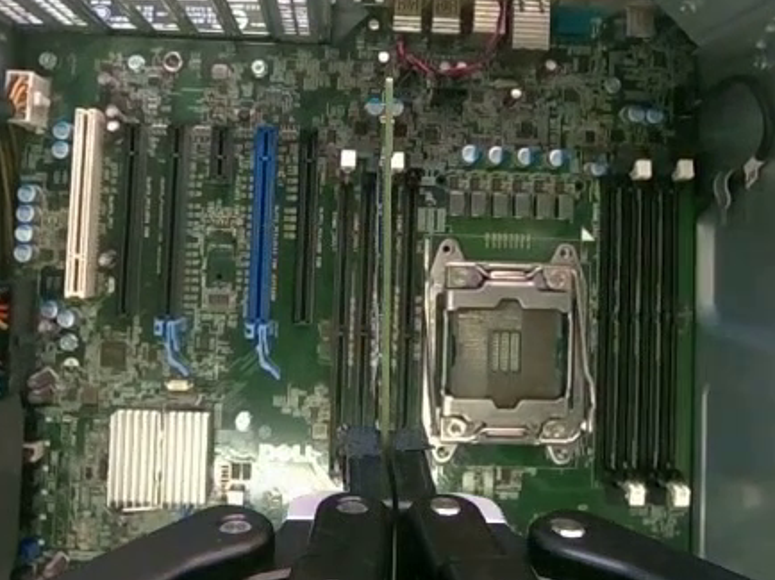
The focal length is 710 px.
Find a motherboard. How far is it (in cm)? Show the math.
Position in the image: (291, 243)
Edges: (42, 297), (692, 270)
Apparent size = √((692 − 42)² + (297 − 270)²) = 651 px
Physical size ≈ 30.5 cm
Distance from the camera = focal length × physical size / apparent size = 710 × 30.5 / 651 = 33.3 cm
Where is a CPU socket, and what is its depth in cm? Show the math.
Position in the image: (506, 345)
Edges: (508, 263), (508, 443)
Apparent size = 443 − 263 = 180 px
Physical size ≈ 8.3 cm
Distance from the camera = focal length × physical size / apparent size = 710 × 8.3 / 180 = 32.7 cm
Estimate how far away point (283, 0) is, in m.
0.277
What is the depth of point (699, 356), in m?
0.331
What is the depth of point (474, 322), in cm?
32.7
